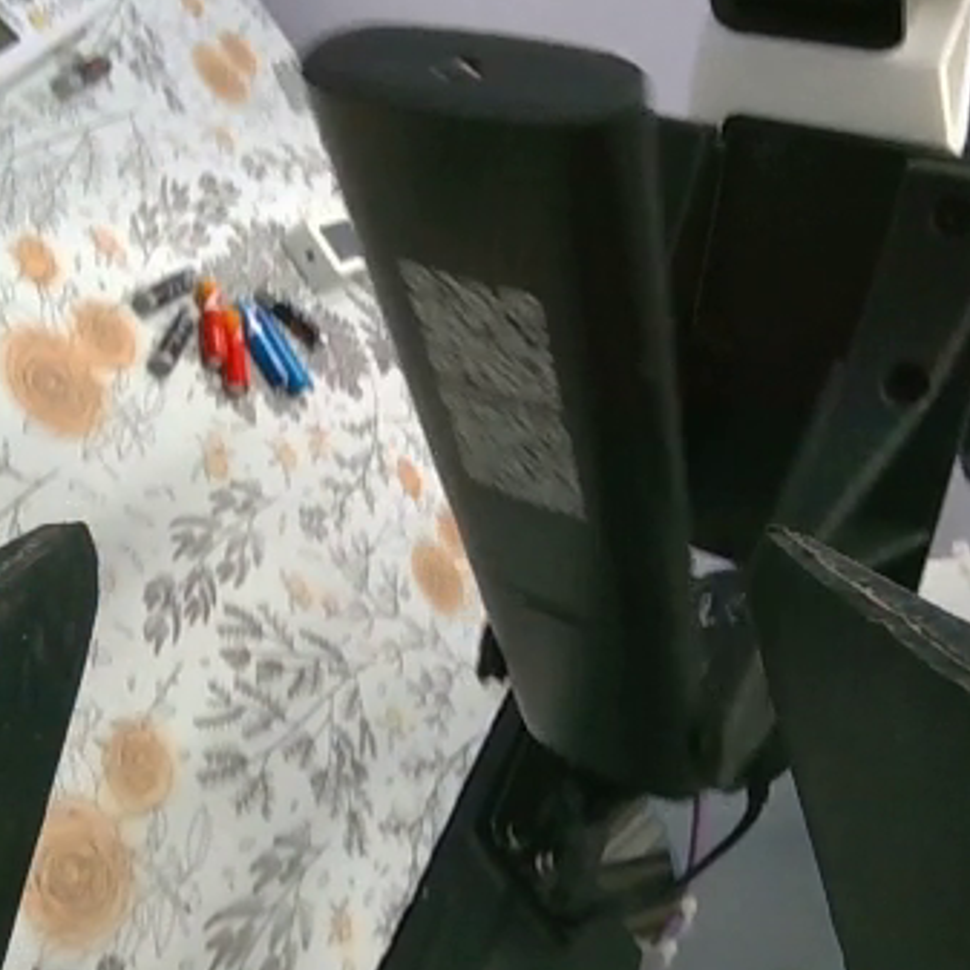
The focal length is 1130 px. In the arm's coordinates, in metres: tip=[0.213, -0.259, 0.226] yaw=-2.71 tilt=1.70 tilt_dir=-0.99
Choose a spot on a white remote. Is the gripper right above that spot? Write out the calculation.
White remote: pixel (1, 7)
Where the gripper would land: (424, 555)
Gap right in the picture ~ -0.077 m
Gap up in the picture ~ 0.356 m
Picture right, in the arm's axes = (cos(yaw), sin(yaw)) = (cos(-2.71), sin(-2.71)) = (-0.908, -0.418)
Picture up, in the arm's axes = (-sin(yaw), cos(yaw)) = (0.418, -0.908)
Move = gap right * picture right + gap up * picture up = -0.077 * (-0.908, -0.418) + 0.356 * (0.418, -0.908) = (0.219, -0.291) m
Target = tip + move = (0.213, -0.259) + (0.219, -0.291) = (0.432, -0.550) m
Distance to move = sqrt(0.219**2 + (-0.291)**2) = 0.364 m
Lined up (within 0.02 m)? 0.364 >= 0.02, so no
